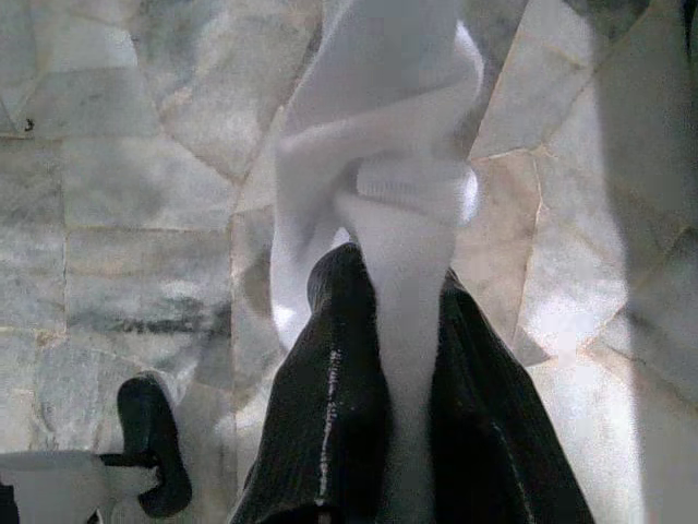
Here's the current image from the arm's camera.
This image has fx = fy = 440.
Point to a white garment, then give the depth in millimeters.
(381, 142), 83 millimeters
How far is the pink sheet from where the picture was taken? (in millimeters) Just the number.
no pink sheet in this image
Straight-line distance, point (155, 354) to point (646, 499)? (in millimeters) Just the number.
727
